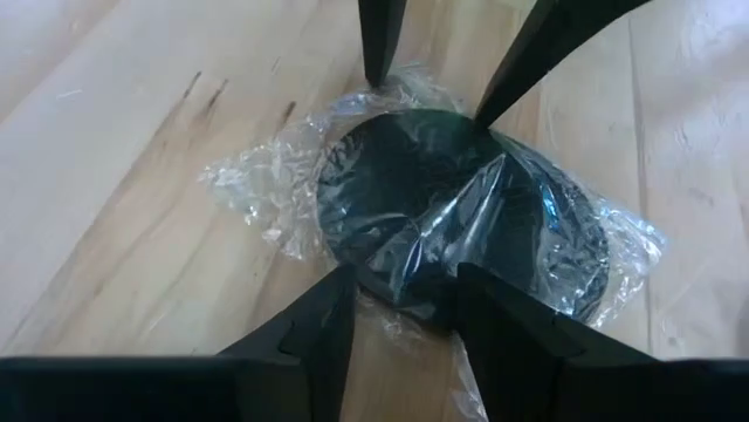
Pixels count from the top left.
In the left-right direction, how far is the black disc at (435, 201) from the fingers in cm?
0.9 centimeters right.
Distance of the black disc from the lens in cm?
12.3 centimeters.
